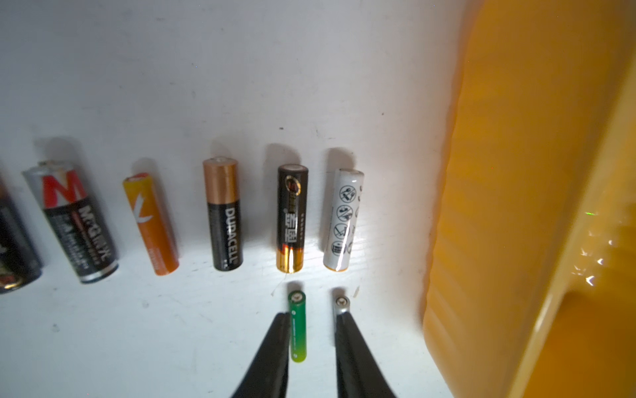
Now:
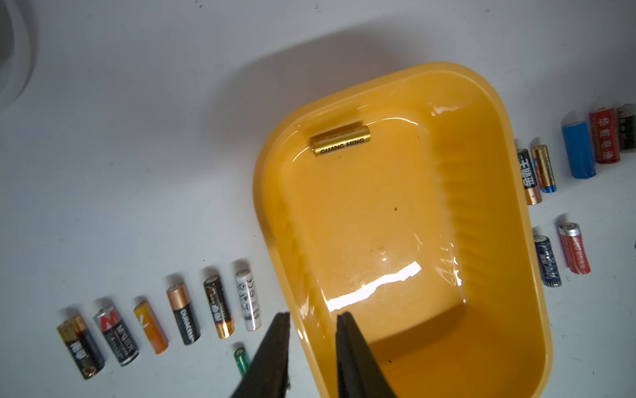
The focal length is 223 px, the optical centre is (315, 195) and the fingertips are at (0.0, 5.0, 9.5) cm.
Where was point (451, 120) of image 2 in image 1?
out of view
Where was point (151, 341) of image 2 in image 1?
[150, 250]
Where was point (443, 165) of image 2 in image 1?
out of view
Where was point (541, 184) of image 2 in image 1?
out of view
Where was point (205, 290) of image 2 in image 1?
[280, 182]
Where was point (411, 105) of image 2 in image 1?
out of view
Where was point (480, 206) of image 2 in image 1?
out of view
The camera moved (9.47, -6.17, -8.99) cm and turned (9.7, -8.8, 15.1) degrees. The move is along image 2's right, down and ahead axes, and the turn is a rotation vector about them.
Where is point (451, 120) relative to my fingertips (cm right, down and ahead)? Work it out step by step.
Same point in image 1: out of view, so can't triangulate
Depth ≈ 17.2 cm
Right of the camera ≈ 10.5 cm
Down from the camera ≈ -5.4 cm
From the fingertips = (right, down, depth) - fingertips = (10.5, -5.4, 17.2) - (0.0, 5.0, 9.5) = (10.5, -10.4, 7.7) cm
Would closing now pinch that exact spot? no
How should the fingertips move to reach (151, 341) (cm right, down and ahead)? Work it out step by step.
Same point in image 1: (150, 250)
Lens distortion: small
Corrected for the turn = (150, 250) rotated by (-9.7, 8.8, -15.1) degrees = (212, 322)
Parallax in x = 212 - 151 = 61 px
Pixels from centre = 212 - 315 = -103 px
Depth = (focal length * move right - pixels from centre * move ahead) / parallax = (223 * 9.47 - (-103) * (-8.99)) / 61 = (2111.81 - 925.97) / 61 = 1185.84 / 61 = 19.4 cm
Right of the camera ≈ -14.3 cm
Down from the camera ≈ 12.0 cm
From the fingertips = (right, down, depth) - fingertips = (-14.3, 12.0, 19.4) - (0.0, 5.0, 9.5) = (-14.3, 7.0, 9.9) cm
Would closing now pinch that exact spot? no
